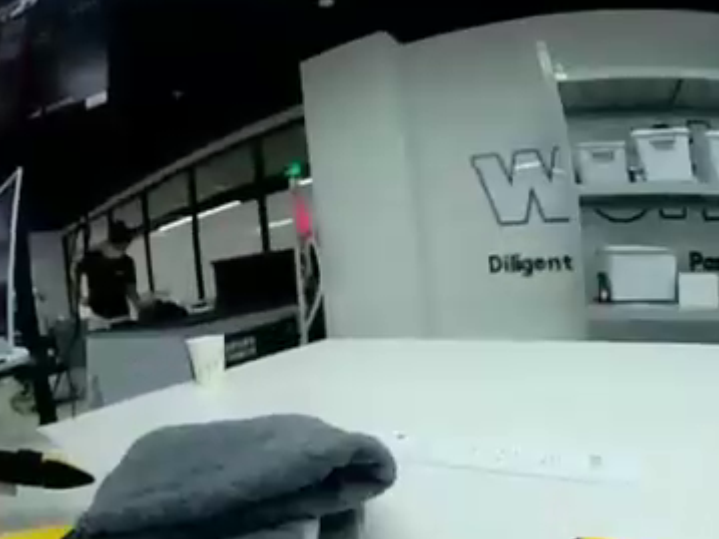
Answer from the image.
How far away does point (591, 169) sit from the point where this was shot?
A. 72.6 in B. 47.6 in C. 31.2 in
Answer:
A.
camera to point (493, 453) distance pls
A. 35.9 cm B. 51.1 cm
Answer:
A.
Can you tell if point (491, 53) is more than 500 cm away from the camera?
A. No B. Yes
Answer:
A.
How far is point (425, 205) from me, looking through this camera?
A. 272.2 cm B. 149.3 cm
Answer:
A.
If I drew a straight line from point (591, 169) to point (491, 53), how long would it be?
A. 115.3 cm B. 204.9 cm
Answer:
A.
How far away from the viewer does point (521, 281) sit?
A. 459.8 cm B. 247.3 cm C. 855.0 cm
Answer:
B.
